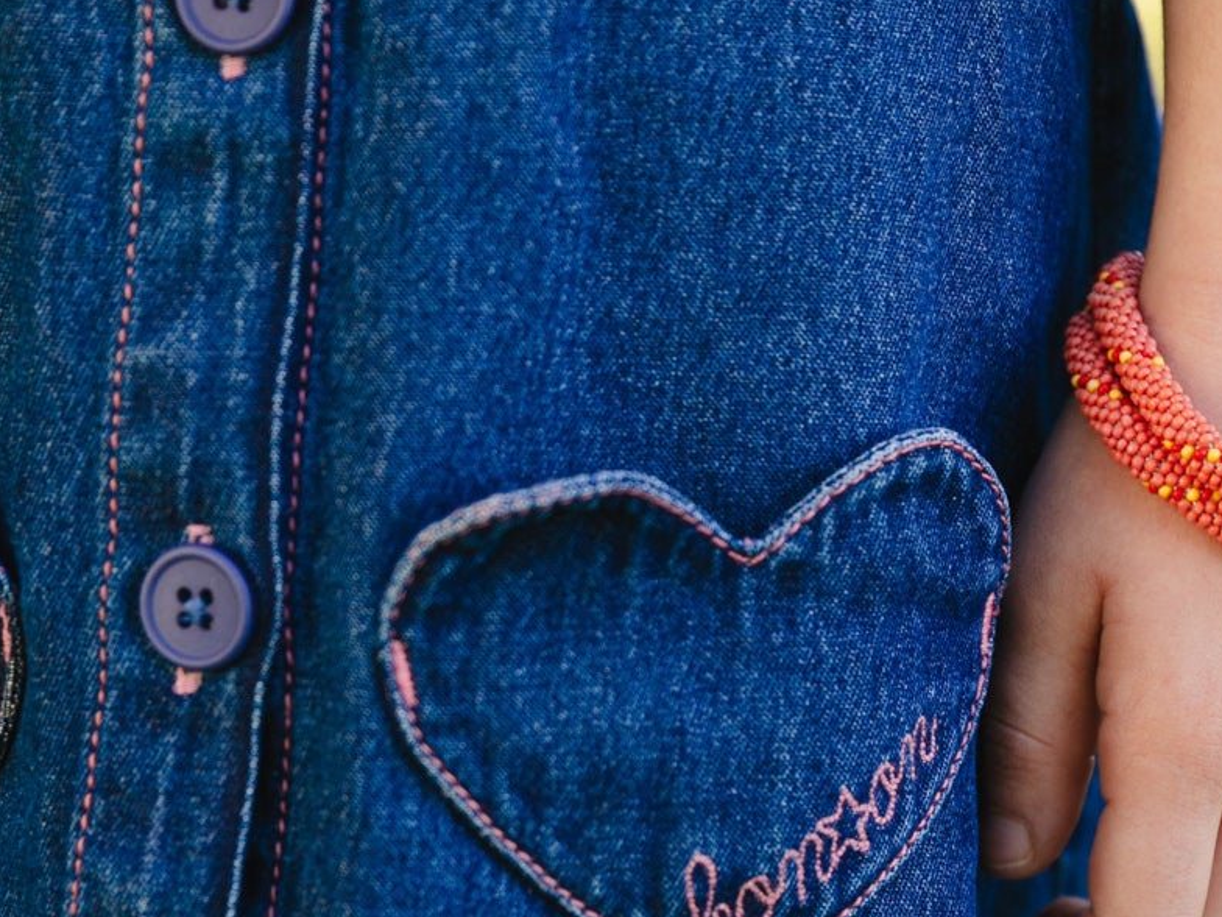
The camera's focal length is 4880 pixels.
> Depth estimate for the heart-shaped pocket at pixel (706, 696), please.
About 0.677 m.
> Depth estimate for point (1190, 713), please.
About 0.732 m.
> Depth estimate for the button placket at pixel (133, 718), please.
About 0.676 m.
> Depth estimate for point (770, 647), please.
About 0.683 m.
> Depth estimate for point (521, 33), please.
About 0.669 m.
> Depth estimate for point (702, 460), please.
About 0.682 m.
